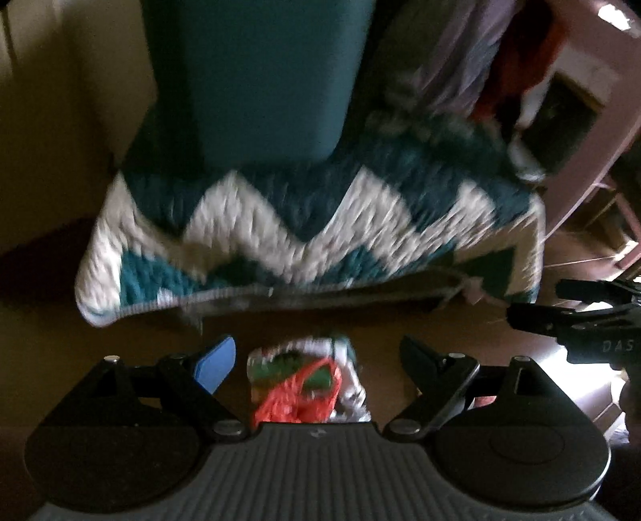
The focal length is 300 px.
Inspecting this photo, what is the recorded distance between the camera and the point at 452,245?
16.20 inches

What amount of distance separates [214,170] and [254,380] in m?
0.375

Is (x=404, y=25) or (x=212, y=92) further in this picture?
(x=404, y=25)

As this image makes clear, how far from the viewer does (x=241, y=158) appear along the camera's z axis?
0.292 meters

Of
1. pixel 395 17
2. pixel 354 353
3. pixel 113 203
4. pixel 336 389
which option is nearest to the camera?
pixel 113 203

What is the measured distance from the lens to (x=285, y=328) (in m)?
0.615

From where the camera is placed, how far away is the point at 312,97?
0.242 m

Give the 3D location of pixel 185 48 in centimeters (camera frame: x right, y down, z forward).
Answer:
(-10.1, -16.8, 17.0)

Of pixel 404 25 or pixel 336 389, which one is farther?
pixel 336 389

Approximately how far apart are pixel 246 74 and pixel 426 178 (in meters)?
0.238

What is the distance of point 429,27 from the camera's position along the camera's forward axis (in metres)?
0.277

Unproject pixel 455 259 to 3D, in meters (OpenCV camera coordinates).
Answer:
(0.240, -0.014, 0.486)

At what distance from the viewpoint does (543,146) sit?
650 mm

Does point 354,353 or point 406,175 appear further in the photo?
point 354,353

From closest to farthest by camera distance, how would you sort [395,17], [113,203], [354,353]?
[113,203], [395,17], [354,353]

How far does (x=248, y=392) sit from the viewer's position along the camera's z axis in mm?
537

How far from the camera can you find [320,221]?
1.032 ft

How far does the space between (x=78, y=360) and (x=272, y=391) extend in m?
0.464

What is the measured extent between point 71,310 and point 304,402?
599 mm

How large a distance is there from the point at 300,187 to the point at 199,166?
0.363 feet

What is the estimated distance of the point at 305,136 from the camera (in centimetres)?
28.6

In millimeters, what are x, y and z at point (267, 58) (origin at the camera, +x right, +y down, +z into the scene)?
(-39, -166, 197)

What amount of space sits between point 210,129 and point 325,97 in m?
0.111
